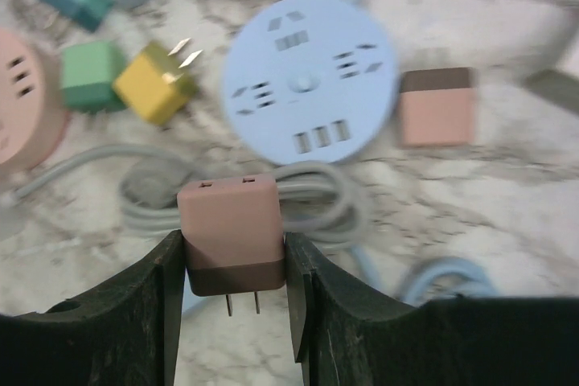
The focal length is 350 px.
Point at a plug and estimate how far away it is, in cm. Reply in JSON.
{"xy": [155, 86], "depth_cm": 23.6}
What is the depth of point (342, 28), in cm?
21.1
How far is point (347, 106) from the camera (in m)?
0.209
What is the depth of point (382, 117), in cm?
20.5
